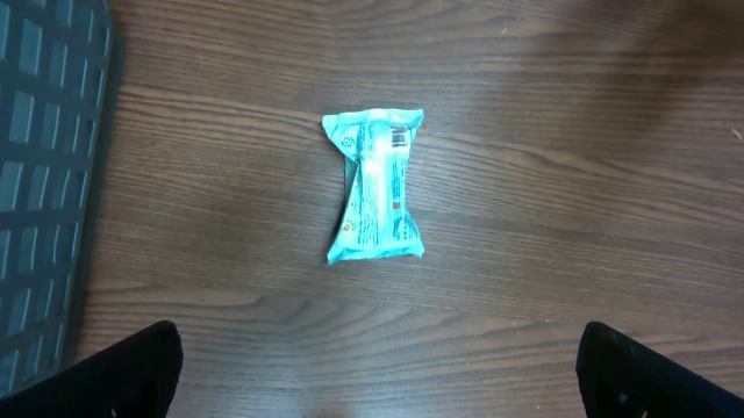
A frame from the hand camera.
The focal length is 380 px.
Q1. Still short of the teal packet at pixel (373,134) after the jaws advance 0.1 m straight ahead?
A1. Yes

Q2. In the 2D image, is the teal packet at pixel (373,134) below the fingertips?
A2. No

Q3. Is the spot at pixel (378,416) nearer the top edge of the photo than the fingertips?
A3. No

